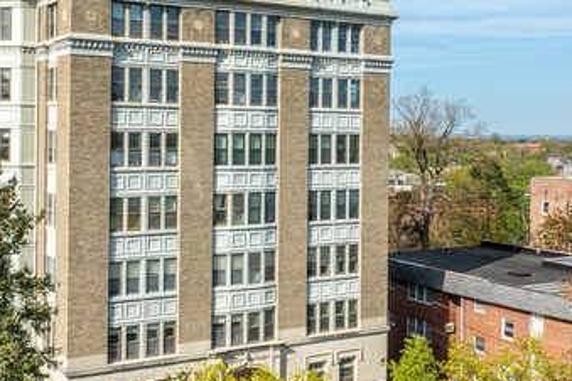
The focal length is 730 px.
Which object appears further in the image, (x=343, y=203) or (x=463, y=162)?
(x=463, y=162)

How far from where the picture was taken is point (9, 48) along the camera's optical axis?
33.3m

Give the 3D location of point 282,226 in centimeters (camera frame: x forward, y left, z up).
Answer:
(3567, 19, -175)

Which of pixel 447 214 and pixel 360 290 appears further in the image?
pixel 447 214

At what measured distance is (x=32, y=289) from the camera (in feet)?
71.6

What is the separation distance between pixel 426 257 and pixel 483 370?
21485 millimetres

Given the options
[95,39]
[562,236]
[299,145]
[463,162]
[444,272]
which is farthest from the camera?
[463,162]

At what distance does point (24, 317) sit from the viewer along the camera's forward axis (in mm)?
21577

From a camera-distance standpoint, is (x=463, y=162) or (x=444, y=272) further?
(x=463, y=162)

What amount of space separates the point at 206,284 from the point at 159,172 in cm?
559

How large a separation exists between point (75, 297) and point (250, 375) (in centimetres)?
921

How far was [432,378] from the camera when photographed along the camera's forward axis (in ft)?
124

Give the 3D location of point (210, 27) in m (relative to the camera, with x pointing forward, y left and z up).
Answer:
(33.24, 3.48, 7.44)

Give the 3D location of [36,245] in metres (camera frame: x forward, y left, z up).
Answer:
(33.93, 11.82, -2.60)

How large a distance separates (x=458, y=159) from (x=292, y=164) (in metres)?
31.8

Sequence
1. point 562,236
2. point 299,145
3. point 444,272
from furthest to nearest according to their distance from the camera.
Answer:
point 562,236 > point 444,272 > point 299,145

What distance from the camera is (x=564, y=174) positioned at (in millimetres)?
76002

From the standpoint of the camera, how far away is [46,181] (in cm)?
3300

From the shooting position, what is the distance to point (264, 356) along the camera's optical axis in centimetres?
3518

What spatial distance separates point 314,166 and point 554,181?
4422 centimetres

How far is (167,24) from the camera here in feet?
106

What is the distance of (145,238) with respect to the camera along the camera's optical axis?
106 ft

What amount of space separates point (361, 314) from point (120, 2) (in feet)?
64.5
